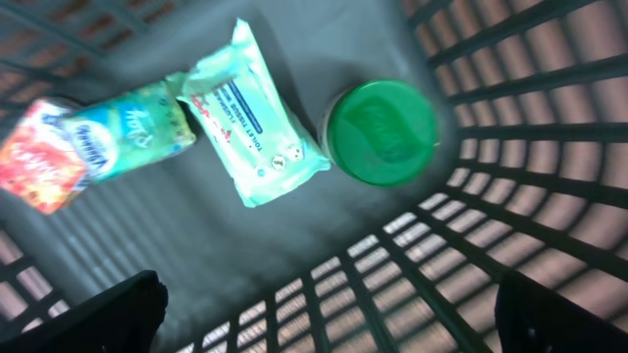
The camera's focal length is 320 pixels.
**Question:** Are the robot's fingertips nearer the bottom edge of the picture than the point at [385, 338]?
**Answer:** No.

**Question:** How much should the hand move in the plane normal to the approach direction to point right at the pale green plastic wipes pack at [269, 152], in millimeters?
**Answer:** The sideways and vertical offset from the gripper's axis to the pale green plastic wipes pack at [269, 152] is 36 mm to the left and 20 mm down.

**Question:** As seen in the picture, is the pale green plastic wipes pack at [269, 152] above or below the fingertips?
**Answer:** In the picture, the pale green plastic wipes pack at [269, 152] is above the fingertips.

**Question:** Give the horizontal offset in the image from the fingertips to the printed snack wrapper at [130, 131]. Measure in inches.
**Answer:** For the printed snack wrapper at [130, 131]: 5.1 in to the left.

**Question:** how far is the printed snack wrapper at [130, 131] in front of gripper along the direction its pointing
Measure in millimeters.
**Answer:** It's 142 mm.

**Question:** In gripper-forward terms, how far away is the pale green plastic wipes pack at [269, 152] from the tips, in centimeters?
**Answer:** Around 16.2 cm forward.

